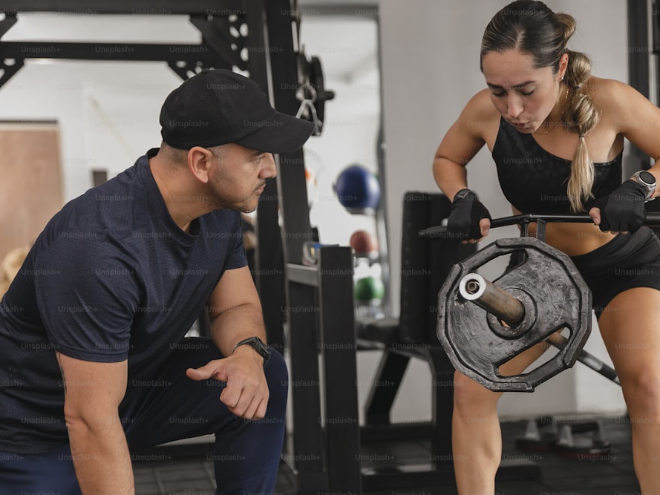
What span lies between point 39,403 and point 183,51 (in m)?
2.59

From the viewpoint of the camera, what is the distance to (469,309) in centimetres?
189

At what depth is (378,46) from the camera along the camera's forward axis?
16.2ft

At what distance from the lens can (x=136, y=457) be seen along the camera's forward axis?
3931mm

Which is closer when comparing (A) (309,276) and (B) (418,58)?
(A) (309,276)

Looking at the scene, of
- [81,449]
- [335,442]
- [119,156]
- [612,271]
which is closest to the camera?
[81,449]

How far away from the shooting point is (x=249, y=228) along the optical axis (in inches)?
280

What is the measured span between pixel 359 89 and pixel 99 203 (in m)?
8.16

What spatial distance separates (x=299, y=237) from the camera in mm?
3339

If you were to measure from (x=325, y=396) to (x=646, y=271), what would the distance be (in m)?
1.24

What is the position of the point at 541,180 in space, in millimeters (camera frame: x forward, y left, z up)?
(2174, -582, 184)

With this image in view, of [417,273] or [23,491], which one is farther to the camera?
[417,273]

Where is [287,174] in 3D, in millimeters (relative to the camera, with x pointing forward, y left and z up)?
(3340, 178, 307)

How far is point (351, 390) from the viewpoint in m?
2.88

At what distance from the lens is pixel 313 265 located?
315 centimetres

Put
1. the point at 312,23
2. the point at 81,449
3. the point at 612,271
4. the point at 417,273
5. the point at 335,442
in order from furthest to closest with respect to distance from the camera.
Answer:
the point at 312,23, the point at 417,273, the point at 335,442, the point at 612,271, the point at 81,449

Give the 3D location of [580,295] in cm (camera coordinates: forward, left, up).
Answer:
(182, -58, -11)

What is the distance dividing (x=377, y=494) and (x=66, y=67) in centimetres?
765

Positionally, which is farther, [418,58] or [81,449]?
[418,58]

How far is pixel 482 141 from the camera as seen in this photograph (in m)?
2.37

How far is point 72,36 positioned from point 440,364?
6.21 m

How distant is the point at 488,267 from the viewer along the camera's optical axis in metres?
4.63

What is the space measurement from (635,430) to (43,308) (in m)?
1.45
